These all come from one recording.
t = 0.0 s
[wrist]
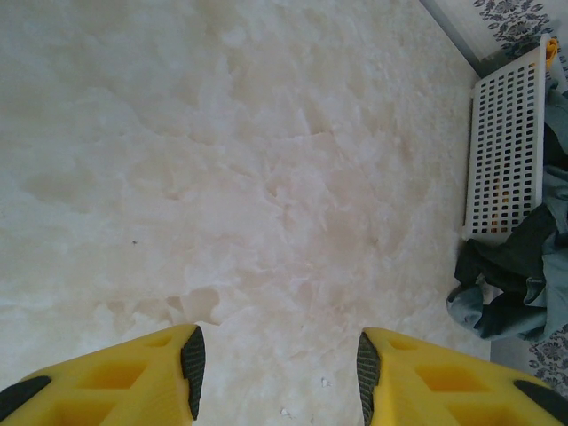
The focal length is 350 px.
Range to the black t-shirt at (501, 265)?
46.1 centimeters
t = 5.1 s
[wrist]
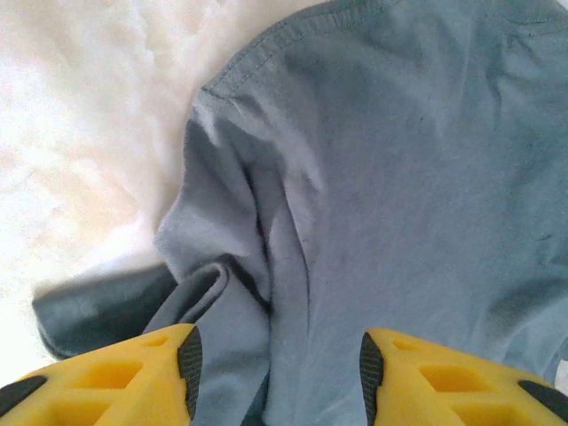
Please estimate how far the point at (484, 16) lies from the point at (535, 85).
6.9 centimeters
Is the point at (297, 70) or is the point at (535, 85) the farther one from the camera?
the point at (535, 85)
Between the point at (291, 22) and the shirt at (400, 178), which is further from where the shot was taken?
the shirt at (400, 178)
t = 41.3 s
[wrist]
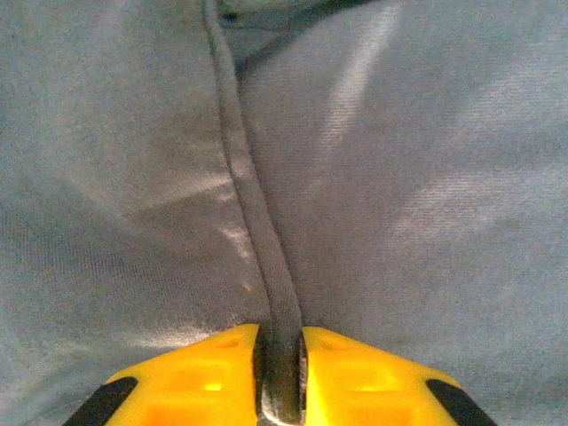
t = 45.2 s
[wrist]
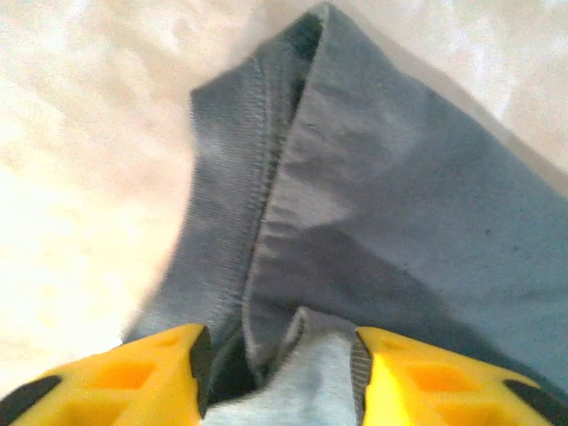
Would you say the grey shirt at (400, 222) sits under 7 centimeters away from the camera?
no
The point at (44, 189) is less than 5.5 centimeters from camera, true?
no
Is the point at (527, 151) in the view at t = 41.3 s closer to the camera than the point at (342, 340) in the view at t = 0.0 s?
yes
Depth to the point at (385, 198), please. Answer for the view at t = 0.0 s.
39.9 centimeters
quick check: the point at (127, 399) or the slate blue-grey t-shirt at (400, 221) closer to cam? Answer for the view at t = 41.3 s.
the point at (127, 399)
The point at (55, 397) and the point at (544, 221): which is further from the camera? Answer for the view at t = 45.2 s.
the point at (544, 221)
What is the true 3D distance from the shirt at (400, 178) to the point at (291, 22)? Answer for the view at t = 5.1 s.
10.6 centimeters
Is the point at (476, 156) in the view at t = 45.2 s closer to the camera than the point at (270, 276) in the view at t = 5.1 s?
yes
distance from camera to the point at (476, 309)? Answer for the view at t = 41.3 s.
9.5 centimeters
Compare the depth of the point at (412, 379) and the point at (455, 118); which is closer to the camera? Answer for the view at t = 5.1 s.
the point at (412, 379)
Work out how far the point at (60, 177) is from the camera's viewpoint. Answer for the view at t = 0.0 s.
18.9 centimeters
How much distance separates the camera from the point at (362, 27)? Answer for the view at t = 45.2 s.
12.3 centimeters
